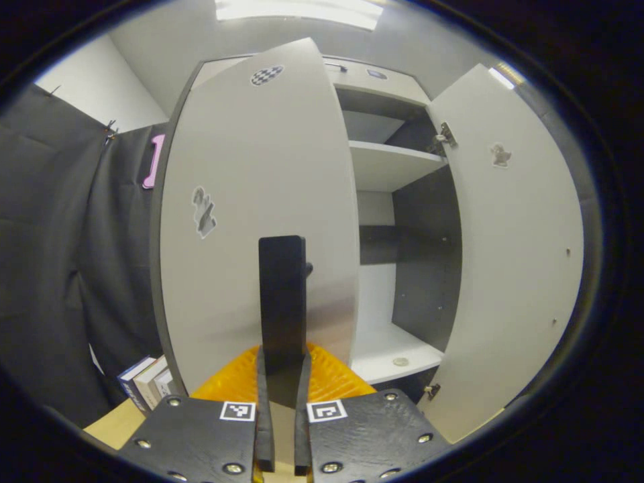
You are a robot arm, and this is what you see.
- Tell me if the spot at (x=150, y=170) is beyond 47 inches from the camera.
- No.
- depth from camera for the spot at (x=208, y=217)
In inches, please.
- 7.6 inches.
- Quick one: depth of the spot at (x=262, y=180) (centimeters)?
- 18.1 centimeters.
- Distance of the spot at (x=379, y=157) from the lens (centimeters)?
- 38.4 centimeters.
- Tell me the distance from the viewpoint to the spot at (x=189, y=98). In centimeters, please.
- 23.3 centimeters.
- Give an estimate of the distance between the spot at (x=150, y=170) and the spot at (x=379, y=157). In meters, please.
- 0.895 meters.
